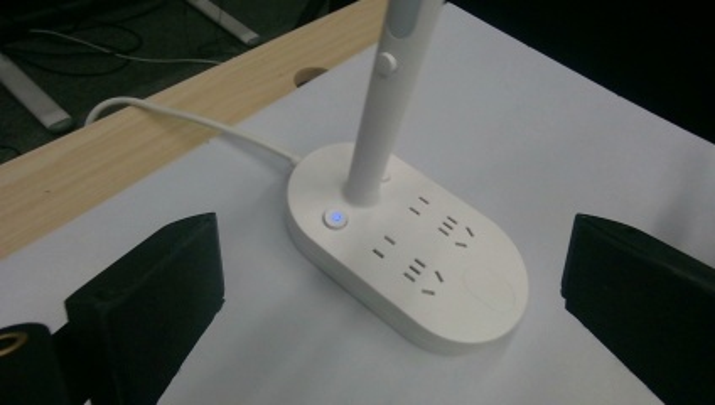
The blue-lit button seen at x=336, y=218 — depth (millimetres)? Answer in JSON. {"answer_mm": 239}
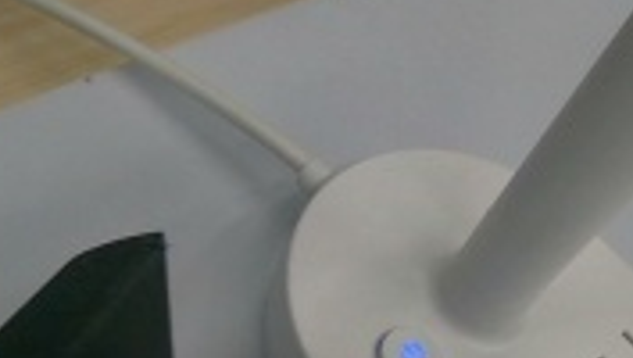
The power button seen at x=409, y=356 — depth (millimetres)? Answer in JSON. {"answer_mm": 181}
